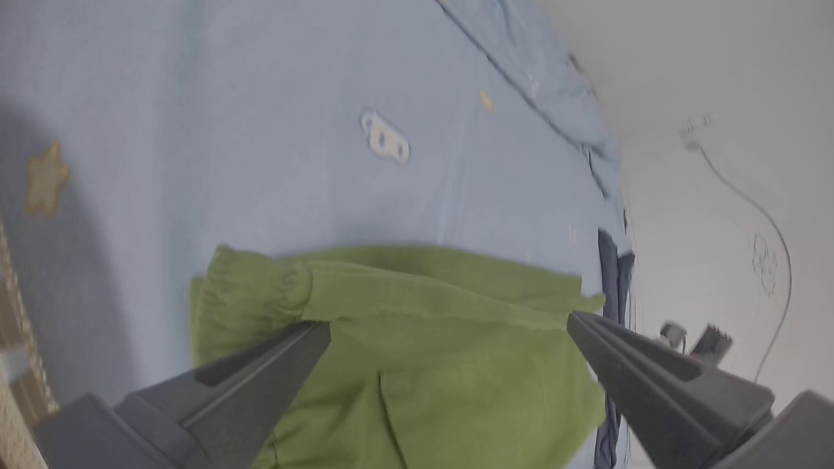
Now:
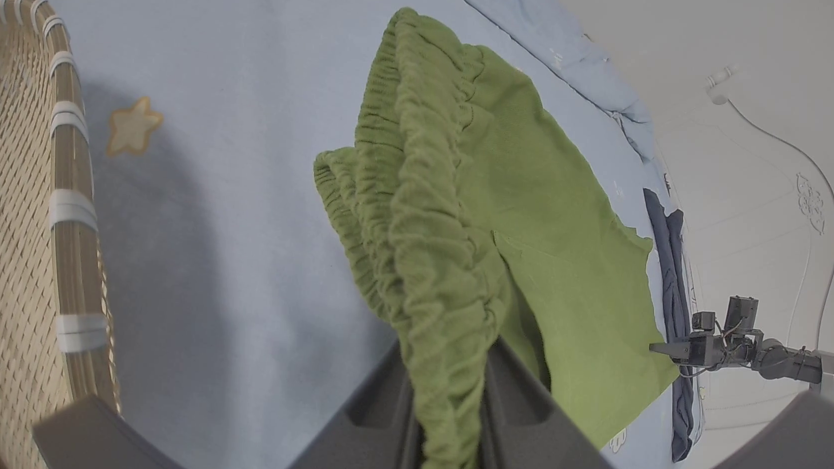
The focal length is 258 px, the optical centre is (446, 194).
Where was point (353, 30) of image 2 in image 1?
[289, 51]
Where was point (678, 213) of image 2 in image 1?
[630, 256]
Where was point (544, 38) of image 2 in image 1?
[525, 64]
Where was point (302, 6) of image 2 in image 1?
[235, 15]
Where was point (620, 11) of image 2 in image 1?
[611, 40]
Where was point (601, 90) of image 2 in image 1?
[575, 124]
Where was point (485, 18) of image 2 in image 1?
[464, 35]
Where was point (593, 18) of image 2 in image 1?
[584, 41]
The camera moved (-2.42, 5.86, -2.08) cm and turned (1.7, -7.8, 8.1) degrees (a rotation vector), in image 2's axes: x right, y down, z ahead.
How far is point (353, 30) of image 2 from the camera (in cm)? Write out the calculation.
Match in image 1: (289, 51)
Lens distortion: too large to triangulate
Depth ≈ 19.5 cm
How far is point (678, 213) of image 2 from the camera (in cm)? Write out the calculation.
Match in image 1: (630, 256)
Lens distortion: too large to triangulate
Depth ≈ 63.4 cm
